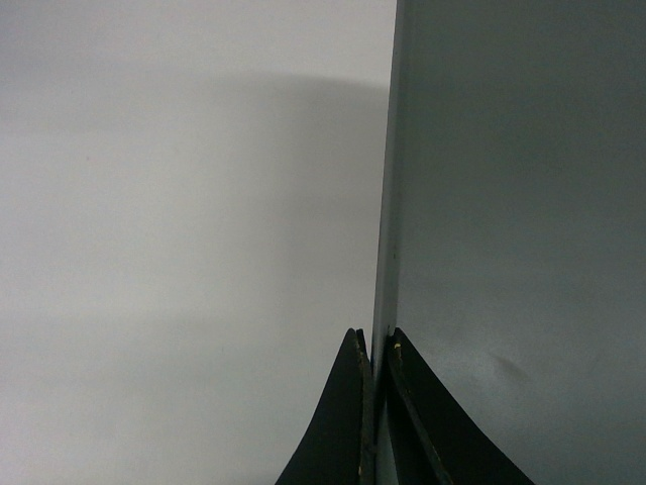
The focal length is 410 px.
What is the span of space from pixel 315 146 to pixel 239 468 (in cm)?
19.6

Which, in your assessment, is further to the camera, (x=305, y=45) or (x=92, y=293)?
(x=305, y=45)

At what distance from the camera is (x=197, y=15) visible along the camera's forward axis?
0.999 ft

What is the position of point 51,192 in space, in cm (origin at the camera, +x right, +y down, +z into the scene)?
(-16.6, -3.5, 24.0)

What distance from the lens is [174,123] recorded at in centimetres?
26.5

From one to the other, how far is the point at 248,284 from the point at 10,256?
0.438ft

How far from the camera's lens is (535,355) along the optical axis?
108 mm

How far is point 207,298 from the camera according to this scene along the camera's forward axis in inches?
8.93

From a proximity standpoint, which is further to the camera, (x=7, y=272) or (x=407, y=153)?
(x=7, y=272)

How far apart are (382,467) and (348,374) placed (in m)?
0.030

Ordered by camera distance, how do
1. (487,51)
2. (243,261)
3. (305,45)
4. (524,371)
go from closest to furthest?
(524,371)
(487,51)
(243,261)
(305,45)

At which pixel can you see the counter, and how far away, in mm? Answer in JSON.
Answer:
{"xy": [182, 253], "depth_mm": 236}

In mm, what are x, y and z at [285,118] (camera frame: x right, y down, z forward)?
(-32, -90, 276)

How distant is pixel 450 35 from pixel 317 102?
16.0 cm

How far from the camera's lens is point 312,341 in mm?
218

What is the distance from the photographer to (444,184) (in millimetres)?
120

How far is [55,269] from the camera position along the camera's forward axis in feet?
0.758

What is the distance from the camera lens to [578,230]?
12.1 centimetres

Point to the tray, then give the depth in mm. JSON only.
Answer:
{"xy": [515, 202], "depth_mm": 120}
